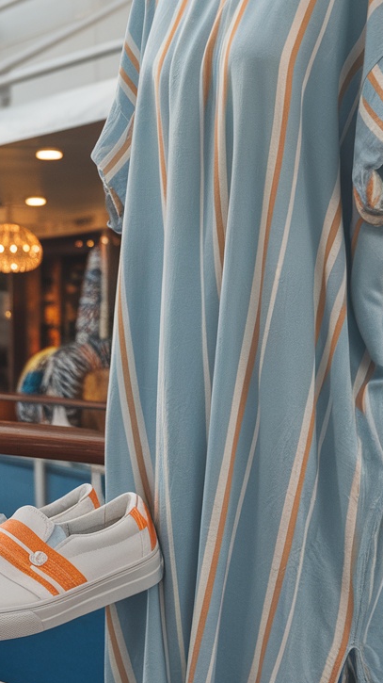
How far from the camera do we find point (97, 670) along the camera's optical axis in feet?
8.36

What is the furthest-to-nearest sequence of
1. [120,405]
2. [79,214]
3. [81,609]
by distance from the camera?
[79,214] → [120,405] → [81,609]

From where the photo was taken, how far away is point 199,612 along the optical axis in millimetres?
890

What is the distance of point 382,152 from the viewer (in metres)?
0.81

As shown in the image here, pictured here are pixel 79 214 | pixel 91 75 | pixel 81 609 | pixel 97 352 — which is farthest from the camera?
pixel 79 214

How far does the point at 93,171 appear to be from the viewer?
6.81m

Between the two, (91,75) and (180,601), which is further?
(91,75)

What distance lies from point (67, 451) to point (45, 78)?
218 inches

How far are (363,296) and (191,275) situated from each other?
165mm

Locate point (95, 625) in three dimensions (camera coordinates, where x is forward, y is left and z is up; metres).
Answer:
(2.52, 0.23, -0.69)

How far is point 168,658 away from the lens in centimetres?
93

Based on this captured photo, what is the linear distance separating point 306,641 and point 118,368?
1.03 ft

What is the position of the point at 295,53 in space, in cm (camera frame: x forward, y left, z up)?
(87, -9, 24)

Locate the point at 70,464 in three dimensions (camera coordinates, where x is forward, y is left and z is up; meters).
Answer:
(2.76, 0.32, -0.33)

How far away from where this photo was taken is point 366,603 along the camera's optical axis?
2.81 ft

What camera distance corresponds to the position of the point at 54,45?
638 cm

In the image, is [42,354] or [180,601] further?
[42,354]

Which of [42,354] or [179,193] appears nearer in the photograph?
[179,193]

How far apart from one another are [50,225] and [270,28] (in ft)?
32.6

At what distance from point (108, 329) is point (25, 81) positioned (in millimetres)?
1987

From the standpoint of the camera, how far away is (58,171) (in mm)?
6837

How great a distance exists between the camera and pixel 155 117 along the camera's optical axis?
100 cm

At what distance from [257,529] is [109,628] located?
191 mm
